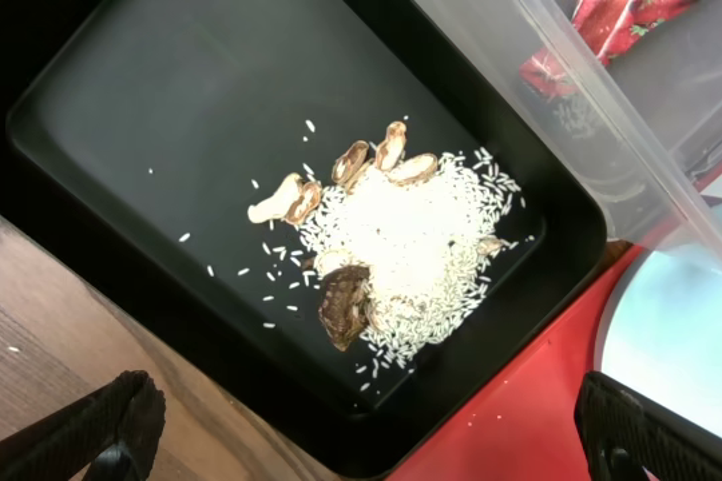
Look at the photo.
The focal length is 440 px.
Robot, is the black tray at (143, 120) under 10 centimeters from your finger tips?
No
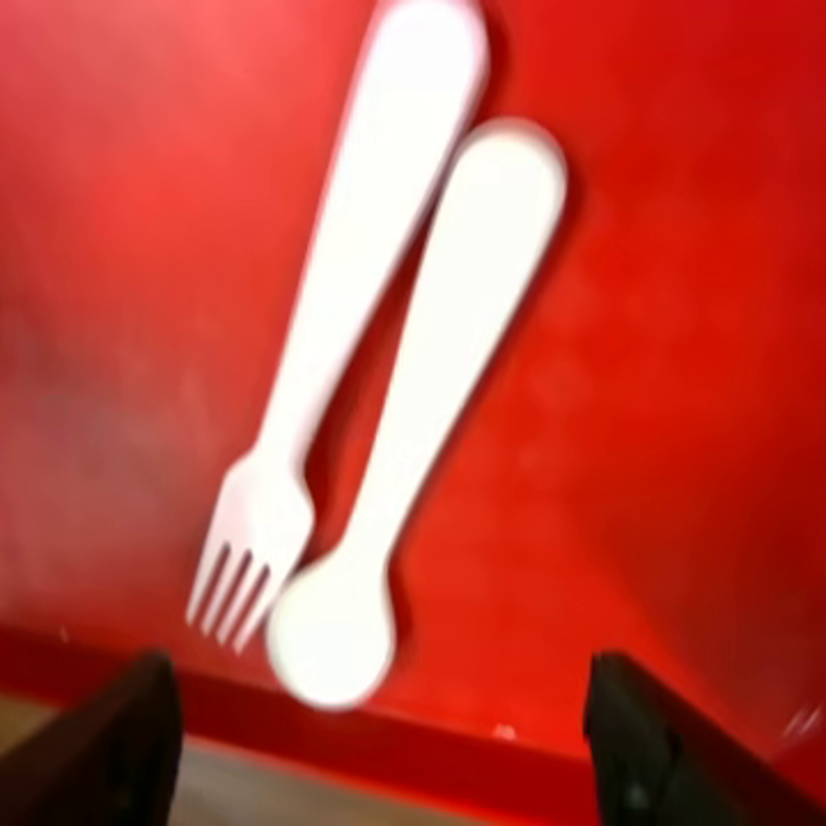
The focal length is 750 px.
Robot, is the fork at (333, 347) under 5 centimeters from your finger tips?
No
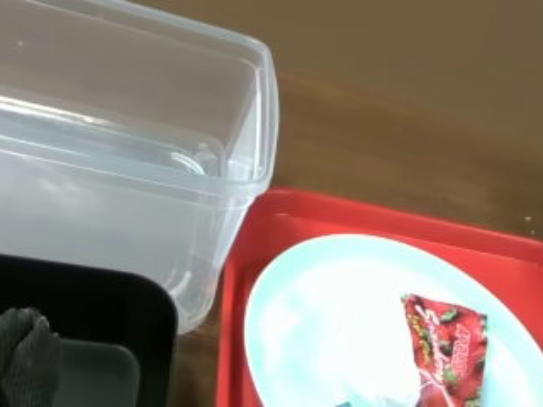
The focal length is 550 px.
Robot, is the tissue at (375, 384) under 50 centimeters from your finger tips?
Yes
